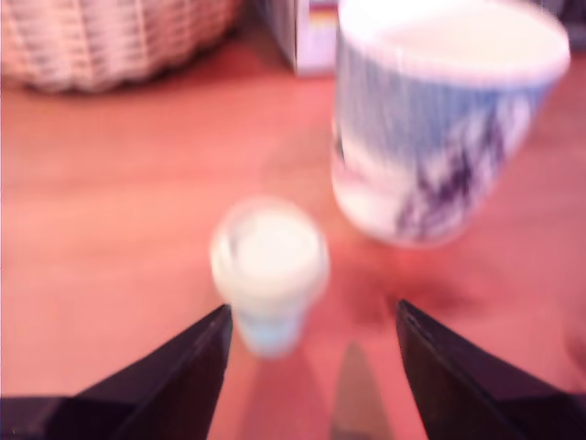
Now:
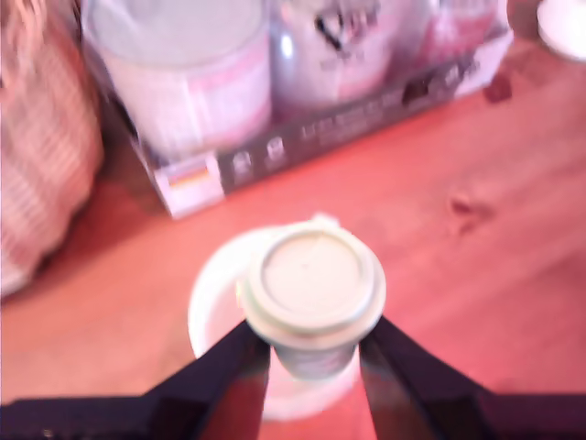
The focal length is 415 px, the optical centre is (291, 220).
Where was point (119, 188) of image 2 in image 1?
[246, 47]
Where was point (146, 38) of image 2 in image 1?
out of view
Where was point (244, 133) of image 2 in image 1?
out of view
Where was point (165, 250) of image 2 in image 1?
[282, 92]
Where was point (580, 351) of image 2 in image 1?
out of view
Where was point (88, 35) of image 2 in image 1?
out of view
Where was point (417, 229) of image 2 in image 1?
[579, 126]
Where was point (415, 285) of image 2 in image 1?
[580, 167]
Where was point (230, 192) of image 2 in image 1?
hidden
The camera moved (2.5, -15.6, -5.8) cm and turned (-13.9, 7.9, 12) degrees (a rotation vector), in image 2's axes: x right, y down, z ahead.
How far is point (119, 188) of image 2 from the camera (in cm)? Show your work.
In image 1: (246, 47)
Lens distortion: small
Corrected for the turn = (246, 47) rotated by (13.9, -7.9, -12) degrees = (122, -72)
Parallax in y = -72 - 188 = -260 px
Pixels from centre = -72 - 220 = -292 px
Depth = (focal length × move down - pixels from centre × move ahead) / parallax = (415 × (-15.6) - (-292) × (-5.8)) / (-260) = (-6474 - 1693.6) / (-260) = -8167.6 / (-260) = 31.4 cm
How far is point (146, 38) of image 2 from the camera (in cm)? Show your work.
In image 1: out of view, so can't triangulate
Estimated depth ≈ 22.4 cm
